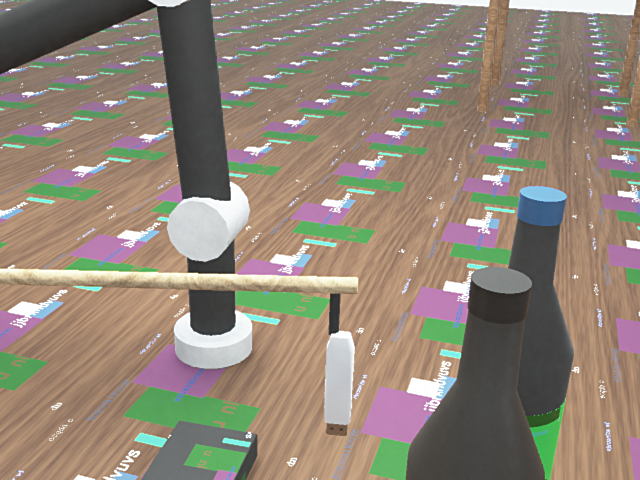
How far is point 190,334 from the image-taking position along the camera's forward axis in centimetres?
82.8

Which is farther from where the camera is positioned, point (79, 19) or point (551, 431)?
point (79, 19)

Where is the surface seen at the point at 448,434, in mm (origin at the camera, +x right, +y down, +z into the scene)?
(68, 103, 393)

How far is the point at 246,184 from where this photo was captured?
1.401m

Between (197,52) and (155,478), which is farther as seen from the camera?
(197,52)

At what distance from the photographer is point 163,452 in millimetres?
658

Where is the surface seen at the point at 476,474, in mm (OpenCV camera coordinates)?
(81, 121, 384)

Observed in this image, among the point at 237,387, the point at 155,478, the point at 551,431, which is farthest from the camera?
the point at 237,387

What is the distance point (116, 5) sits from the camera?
697 mm

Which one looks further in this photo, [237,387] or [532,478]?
[237,387]

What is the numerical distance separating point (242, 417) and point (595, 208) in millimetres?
854

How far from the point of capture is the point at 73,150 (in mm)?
1567

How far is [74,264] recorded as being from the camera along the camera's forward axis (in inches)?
41.84

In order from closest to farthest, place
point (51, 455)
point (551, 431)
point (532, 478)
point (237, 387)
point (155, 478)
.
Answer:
point (532, 478) < point (551, 431) < point (155, 478) < point (51, 455) < point (237, 387)

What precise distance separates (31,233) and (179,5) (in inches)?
23.82

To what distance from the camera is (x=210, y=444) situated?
67.0 cm

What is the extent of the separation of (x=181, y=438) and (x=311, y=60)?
2.128 m

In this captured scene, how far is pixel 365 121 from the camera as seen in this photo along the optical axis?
1864mm

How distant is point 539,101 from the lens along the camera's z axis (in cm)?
213.3

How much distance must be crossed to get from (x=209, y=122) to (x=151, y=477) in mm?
337

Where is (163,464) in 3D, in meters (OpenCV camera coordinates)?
(-0.136, 0.194, 0.643)

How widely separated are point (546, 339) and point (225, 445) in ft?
1.025

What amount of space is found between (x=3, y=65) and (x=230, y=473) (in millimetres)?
453
